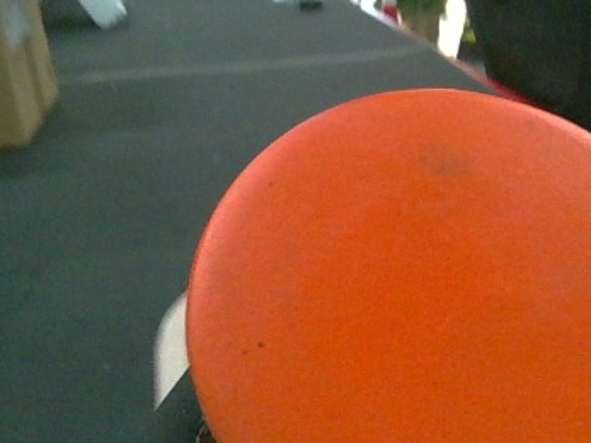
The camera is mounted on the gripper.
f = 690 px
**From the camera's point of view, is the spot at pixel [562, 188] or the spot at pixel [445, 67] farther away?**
the spot at pixel [445, 67]

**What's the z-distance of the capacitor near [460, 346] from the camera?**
61mm

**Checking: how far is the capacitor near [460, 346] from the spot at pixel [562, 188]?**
18mm

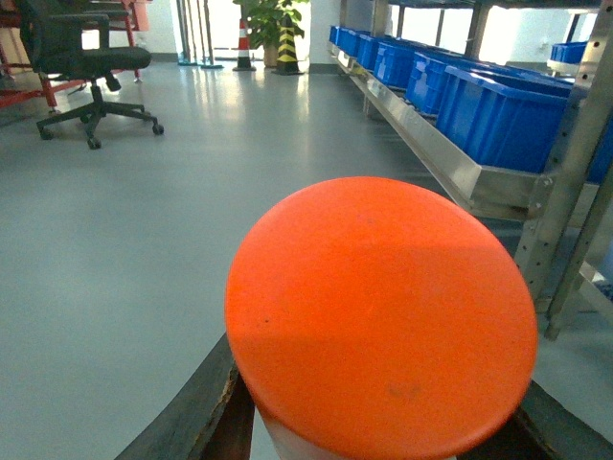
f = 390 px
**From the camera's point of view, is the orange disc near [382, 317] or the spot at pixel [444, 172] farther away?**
the spot at pixel [444, 172]

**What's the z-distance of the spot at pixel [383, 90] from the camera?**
1548mm

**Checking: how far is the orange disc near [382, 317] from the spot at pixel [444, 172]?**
954mm

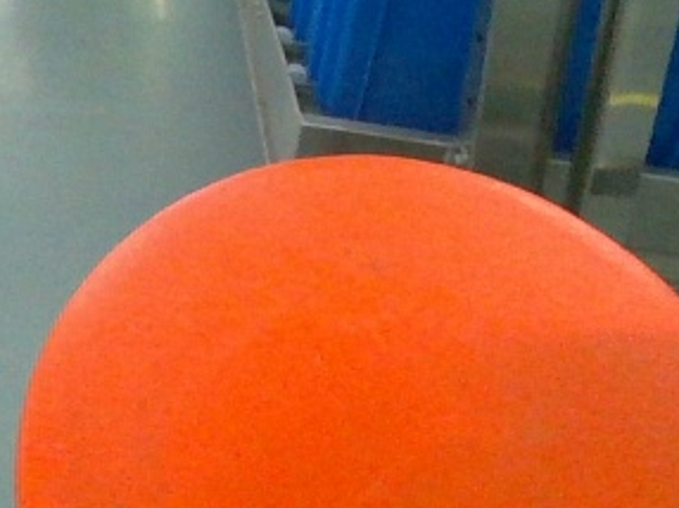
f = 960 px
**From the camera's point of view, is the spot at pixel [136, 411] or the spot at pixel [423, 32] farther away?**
the spot at pixel [423, 32]

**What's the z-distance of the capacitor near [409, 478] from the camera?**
62mm

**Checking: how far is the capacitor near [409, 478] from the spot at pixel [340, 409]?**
6mm

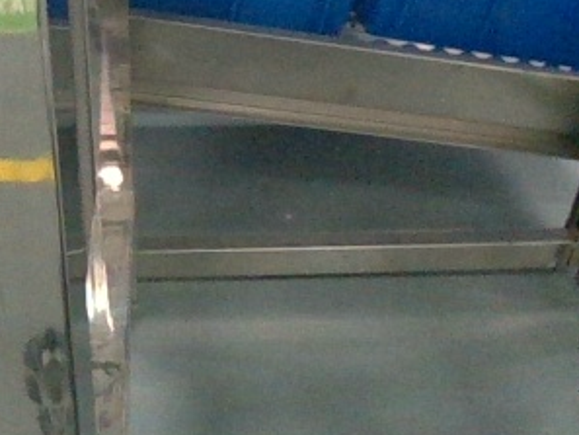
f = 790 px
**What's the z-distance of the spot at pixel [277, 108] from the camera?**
886mm

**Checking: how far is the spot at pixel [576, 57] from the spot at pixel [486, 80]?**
141mm

